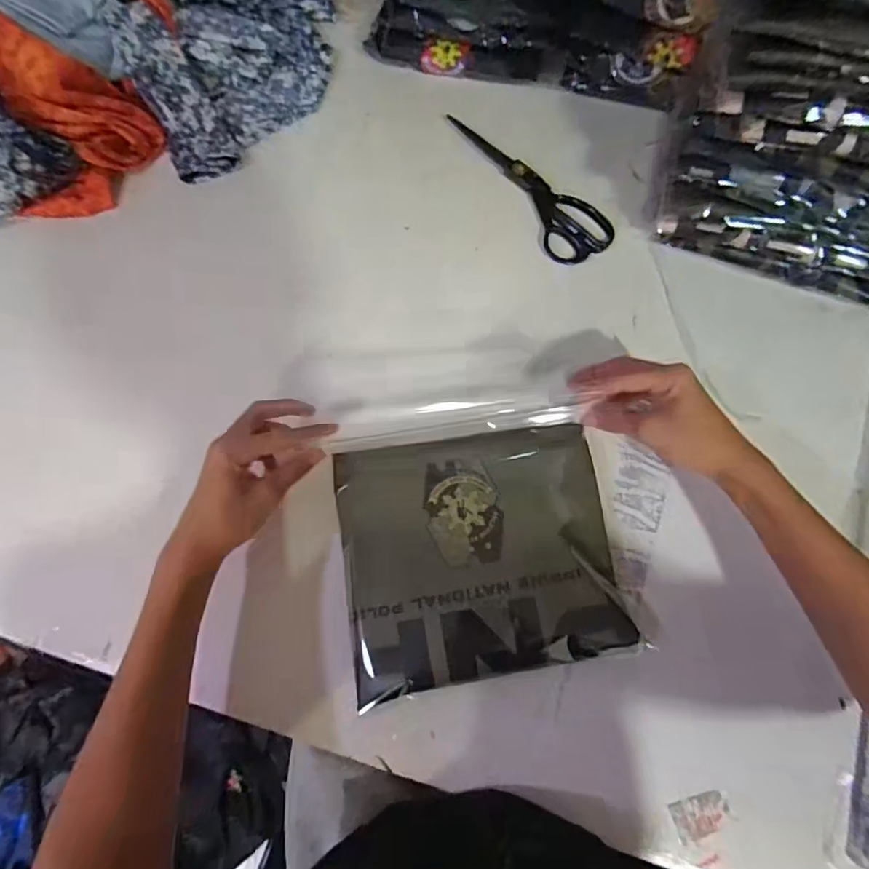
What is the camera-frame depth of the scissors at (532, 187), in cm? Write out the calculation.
Opposite edges: (448, 122), (614, 229)
True span across the line of sight ≈ 22.1 cm
Span in pixels = sqrt((614 - 448)^2 + (229 - 122)^2) = 197 px
Focal length ≈ 510 px
Depth = focal length * true span / span in pixels = 510 * 22.1 / 197 = 57.2 cm
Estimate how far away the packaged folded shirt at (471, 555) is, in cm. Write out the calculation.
Opposite edges: (345, 568), (603, 507)
True span across the line of sight ≈ 23.1 cm
Span in pixels = sqrt((603 - 345)^2 + (568 - 507)^2) = 265 px
Depth = focal length * true span / span in pixels = 510 * 23.1 / 265 = 44.5 cm
